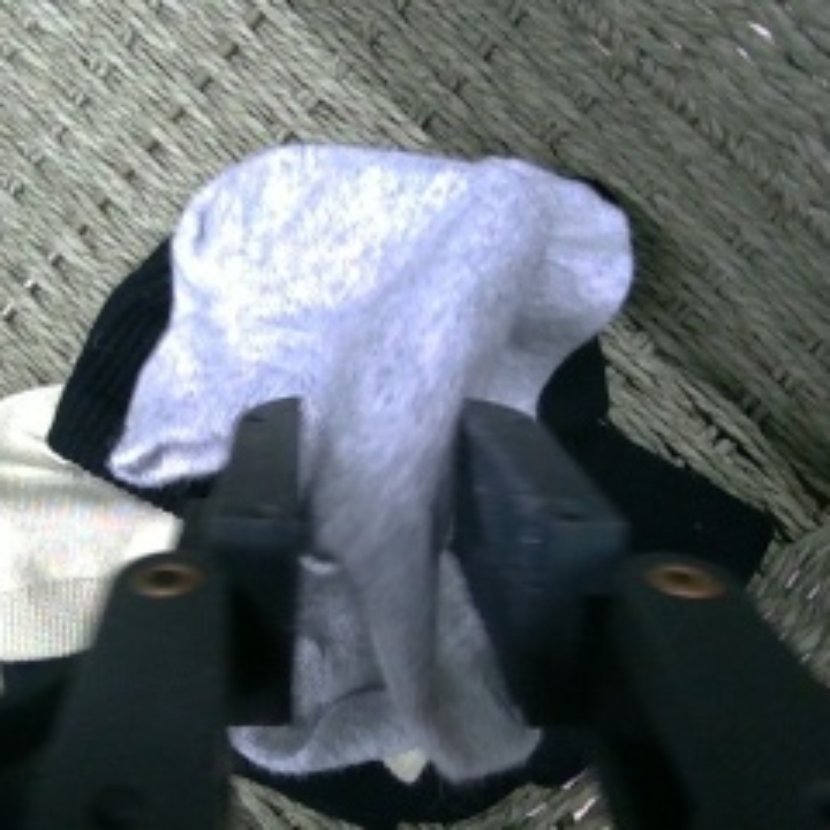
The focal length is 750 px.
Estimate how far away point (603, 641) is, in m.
0.071
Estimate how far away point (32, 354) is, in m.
0.210
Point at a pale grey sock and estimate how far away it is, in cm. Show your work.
Location: (399, 281)
Edge pixels: (290, 769), (412, 158)
Size in the image = sqrt((412 - 290)^2 + (769 - 158)^2) = 623 px
Real size: about 9.9 cm
Depth = focal length * real size / size in the image = 750 * 9.9 / 623 = 11.9 cm
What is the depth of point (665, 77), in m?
0.173
